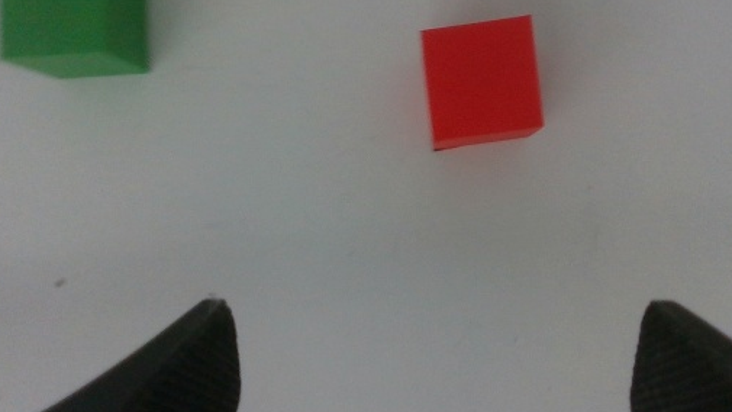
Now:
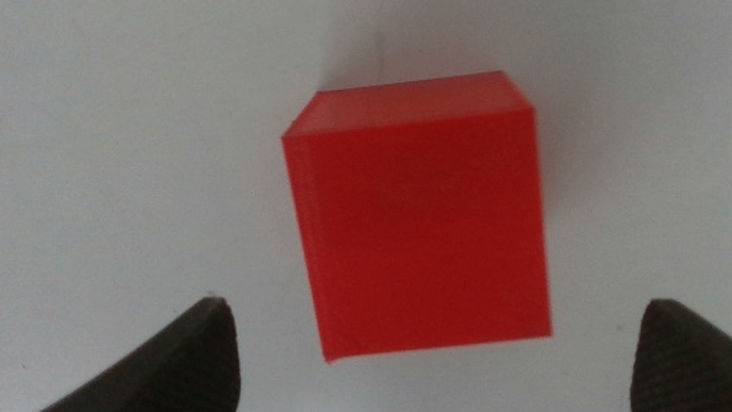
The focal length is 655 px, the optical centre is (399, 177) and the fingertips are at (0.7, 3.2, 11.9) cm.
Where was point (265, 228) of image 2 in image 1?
[394, 128]
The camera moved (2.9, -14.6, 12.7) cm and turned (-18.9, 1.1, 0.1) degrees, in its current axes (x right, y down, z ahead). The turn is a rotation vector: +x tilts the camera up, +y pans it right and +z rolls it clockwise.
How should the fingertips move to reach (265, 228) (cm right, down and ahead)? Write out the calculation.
Same point in image 1: (394, 128)
Lens distortion: small
With the camera's turn undone = (394, 128) rotated by (18.9, -1.1, -0.1) degrees = (380, -103)
Parallax in y = -103 - 228 = -331 px
Pixels from centre = -103 - 177 = -280 px
Depth = (focal length * move down - pixels from centre * move ahead) / parallax = (655 * (-14.6) - (-280) * 12.7) / (-331) = (-9563 - (-3556)) / (-331) = -6007 / (-331) = 18.1 cm
Right of the camera = (x - centre x) * depth / focal length = (265 - 399) * 18.1 / 655 = -3.7 cm
Down from the camera = (y - centre y) * depth / focal length = (228 - 177) * 18.1 / 655 = 1.4 cm
Offset = (right, down, depth) - fingertips = (-3.7, 1.4, 18.1) - (0.7, 3.2, 11.9) = (-4.4, -1.8, 6.2) cm
Is that point where the fingertips would close? no
